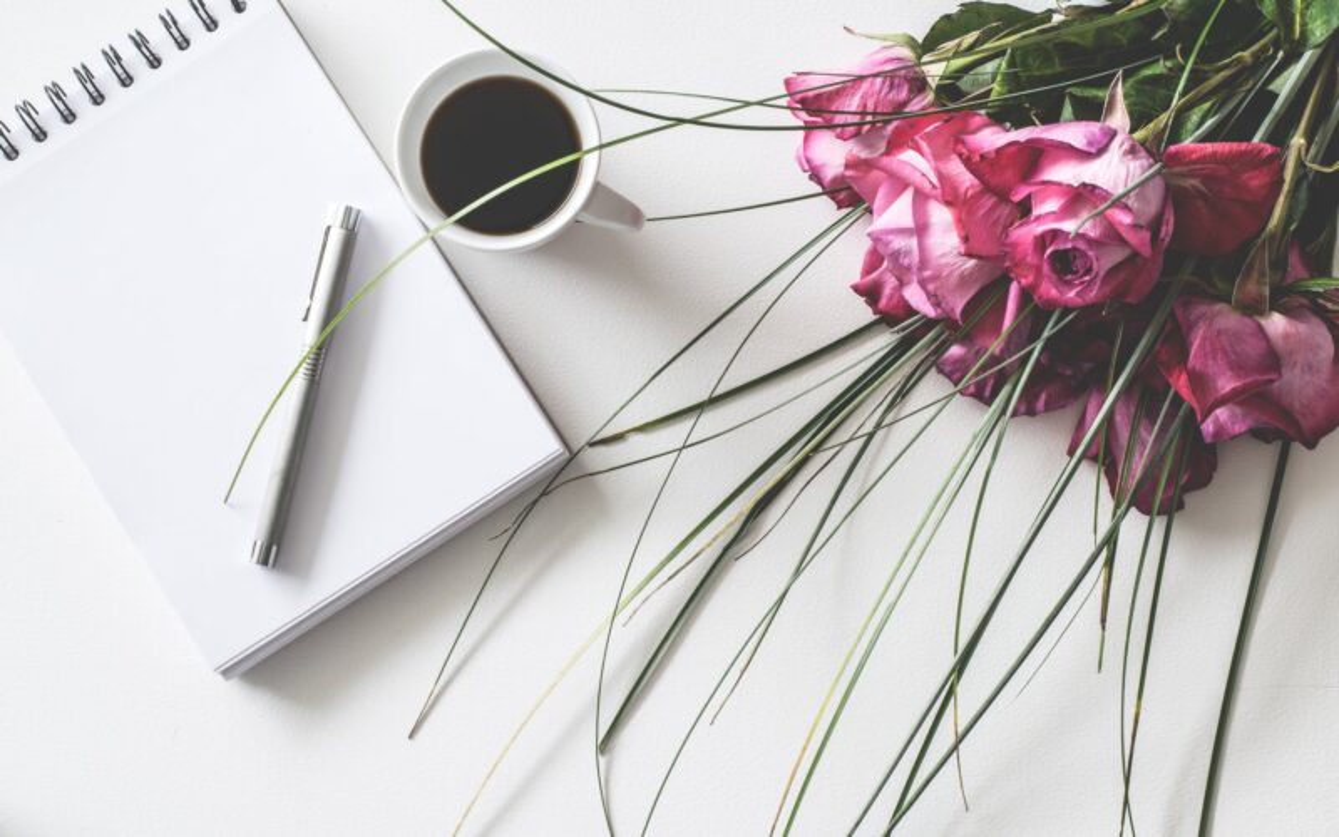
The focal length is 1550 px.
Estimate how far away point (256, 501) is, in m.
0.614
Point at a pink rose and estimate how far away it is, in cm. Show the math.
Pixel: (934, 213)
Endpoints: (913, 118), (958, 322)
Size in the image = sqrt((958 - 913)^2 + (322 - 118)^2) = 209 px
Actual size: about 6.7 cm
Depth = focal length * actual size / size in the image = 1550 * 6.7 / 209 = 49.7 cm
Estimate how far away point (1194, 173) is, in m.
0.476
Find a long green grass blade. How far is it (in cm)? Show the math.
Pixel: (752, 477)
Endpoints: (601, 745), (896, 347)
Size in the image = sqrt((896 - 601)^2 + (745 - 347)^2) = 495 px
Actual size: about 18.9 cm
Depth = focal length * actual size / size in the image = 1550 * 18.9 / 495 = 59.2 cm
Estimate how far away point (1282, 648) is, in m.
0.614
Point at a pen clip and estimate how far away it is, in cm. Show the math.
Pixel: (317, 273)
Endpoints: (303, 322), (328, 228)
Size in the image = sqrt((328 - 303)^2 + (322 - 228)^2) = 97 px
Actual size: about 3.8 cm
Depth = focal length * actual size / size in the image = 1550 * 3.8 / 97 = 60.7 cm
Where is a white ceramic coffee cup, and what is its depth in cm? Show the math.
Pixel: (586, 181)
Endpoints: (405, 104), (640, 225)
Size in the image = sqrt((640 - 405)^2 + (225 - 104)^2) = 264 px
Actual size: about 9.7 cm
Depth = focal length * actual size / size in the image = 1550 * 9.7 / 264 = 57.0 cm
